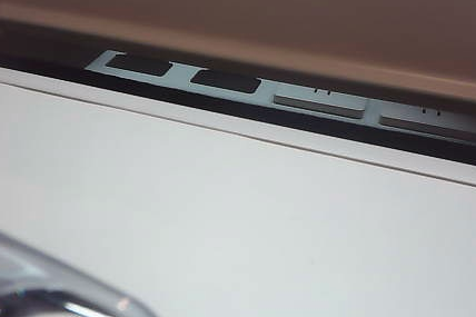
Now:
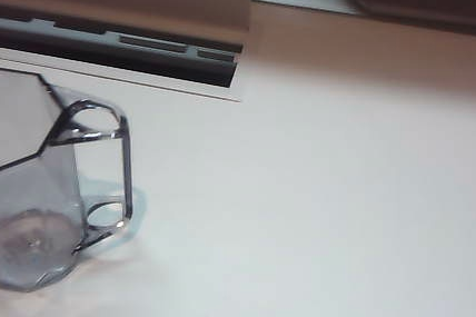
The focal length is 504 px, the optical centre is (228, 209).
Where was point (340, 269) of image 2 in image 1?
out of view
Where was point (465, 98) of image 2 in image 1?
out of view
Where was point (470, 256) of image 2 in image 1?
out of view
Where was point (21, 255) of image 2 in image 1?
out of view
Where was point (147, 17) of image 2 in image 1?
[355, 64]
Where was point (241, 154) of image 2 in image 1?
out of view
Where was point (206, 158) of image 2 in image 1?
out of view
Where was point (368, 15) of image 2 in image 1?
out of view
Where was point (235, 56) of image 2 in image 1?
out of view
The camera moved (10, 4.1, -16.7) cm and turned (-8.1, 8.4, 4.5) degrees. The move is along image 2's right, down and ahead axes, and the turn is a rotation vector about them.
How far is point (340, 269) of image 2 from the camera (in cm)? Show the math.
Same point in image 1: out of view, so can't triangulate
Estimated depth ~ 30.8 cm
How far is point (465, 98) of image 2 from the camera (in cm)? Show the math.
Same point in image 1: out of view, so can't triangulate
Estimated depth ~ 42.0 cm
